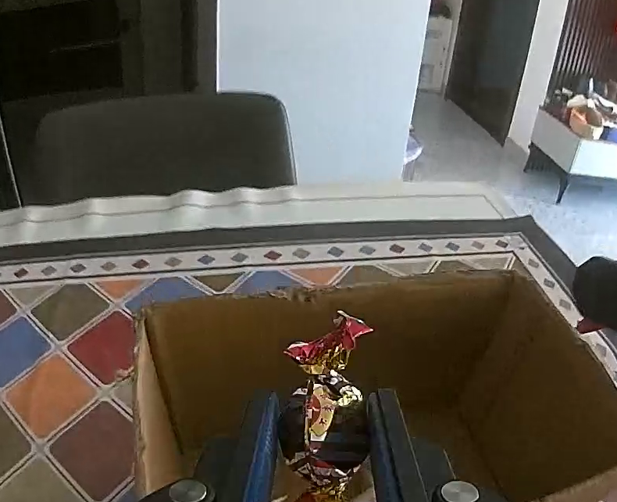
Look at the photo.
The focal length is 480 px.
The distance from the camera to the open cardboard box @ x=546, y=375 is 10.2in.
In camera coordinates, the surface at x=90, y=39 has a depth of 106.8in.
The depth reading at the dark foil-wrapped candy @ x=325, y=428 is 4.2in.
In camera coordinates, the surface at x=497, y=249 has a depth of 22.2in.
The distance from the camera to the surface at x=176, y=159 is 24.7in.
